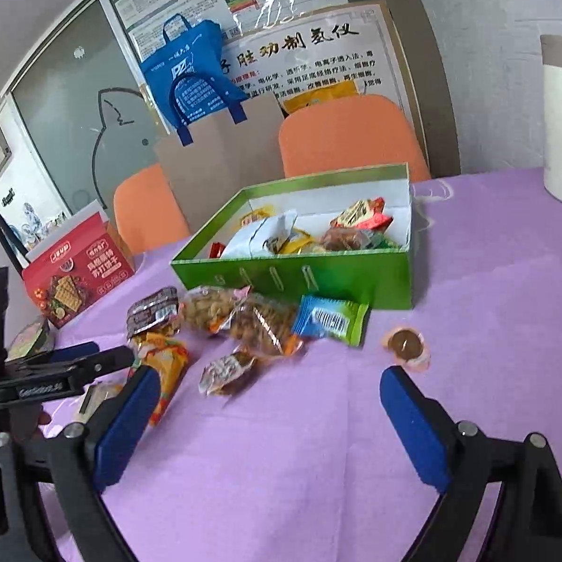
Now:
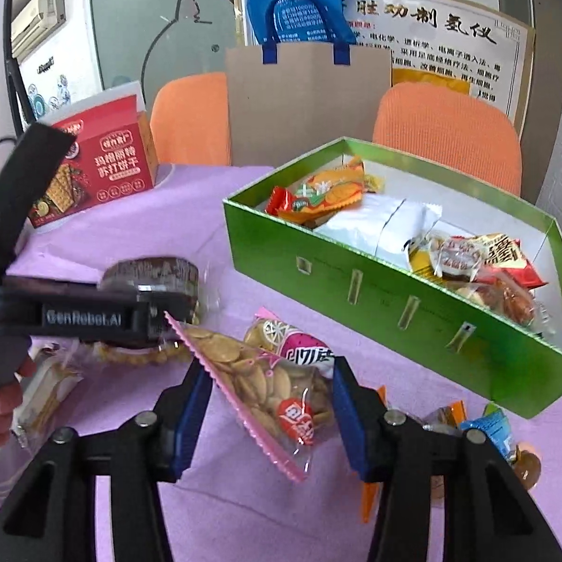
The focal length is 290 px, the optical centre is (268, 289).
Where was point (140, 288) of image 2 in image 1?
[141, 327]
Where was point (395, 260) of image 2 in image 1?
[261, 253]
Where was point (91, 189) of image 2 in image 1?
[91, 288]
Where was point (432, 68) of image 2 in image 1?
[317, 83]
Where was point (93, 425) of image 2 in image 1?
hidden
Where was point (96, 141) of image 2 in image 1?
[84, 253]
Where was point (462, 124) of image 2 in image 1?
[347, 123]
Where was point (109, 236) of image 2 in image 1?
[116, 314]
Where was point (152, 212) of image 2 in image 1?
[139, 289]
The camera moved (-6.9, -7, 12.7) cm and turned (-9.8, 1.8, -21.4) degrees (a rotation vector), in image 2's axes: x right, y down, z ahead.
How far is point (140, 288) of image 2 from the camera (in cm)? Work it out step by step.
In image 1: (141, 327)
Lens distortion: too large to triangulate
Depth ≈ 19.8 cm
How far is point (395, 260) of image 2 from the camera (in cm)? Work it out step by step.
In image 1: (261, 253)
Lens distortion: too large to triangulate
Depth ≈ 15.9 cm
